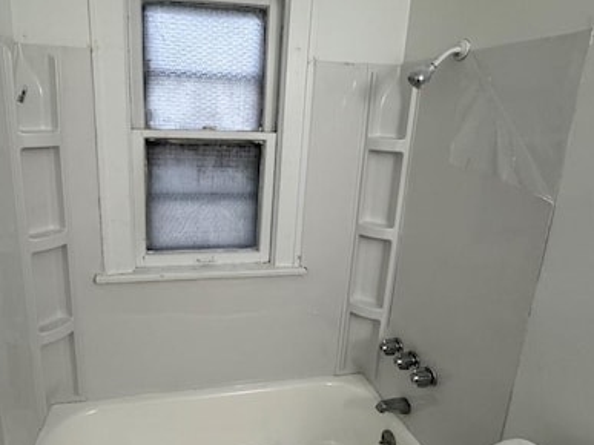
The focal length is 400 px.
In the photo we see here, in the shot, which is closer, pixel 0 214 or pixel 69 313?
pixel 0 214

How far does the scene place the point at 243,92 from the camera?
1.42 metres

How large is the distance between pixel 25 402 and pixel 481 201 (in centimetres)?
146

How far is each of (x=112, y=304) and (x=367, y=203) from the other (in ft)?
3.37

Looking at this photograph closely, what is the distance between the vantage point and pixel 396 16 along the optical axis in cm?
143

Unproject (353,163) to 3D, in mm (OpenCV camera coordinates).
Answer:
(193, -223, 1530)

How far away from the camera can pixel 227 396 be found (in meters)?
1.62

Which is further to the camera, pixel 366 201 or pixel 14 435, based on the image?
pixel 366 201

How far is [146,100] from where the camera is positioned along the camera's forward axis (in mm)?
1319

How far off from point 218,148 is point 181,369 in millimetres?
882

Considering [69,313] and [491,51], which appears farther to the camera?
[69,313]

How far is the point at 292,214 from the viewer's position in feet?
4.95

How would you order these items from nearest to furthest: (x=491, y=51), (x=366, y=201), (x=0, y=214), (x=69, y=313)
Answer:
(x=0, y=214) → (x=491, y=51) → (x=69, y=313) → (x=366, y=201)

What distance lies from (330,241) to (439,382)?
0.58 metres

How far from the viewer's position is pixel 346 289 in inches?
65.9

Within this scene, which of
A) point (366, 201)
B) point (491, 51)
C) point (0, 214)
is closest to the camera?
point (0, 214)

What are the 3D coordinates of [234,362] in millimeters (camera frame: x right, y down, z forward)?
(-271, 567, 1620)

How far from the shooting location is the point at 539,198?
996 mm

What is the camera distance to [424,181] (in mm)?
1413

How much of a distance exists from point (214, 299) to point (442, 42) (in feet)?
3.81

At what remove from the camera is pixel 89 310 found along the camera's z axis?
53.5 inches

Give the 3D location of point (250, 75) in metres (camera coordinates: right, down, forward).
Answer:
(-0.18, -0.53, 1.42)

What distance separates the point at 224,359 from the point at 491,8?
1.45m
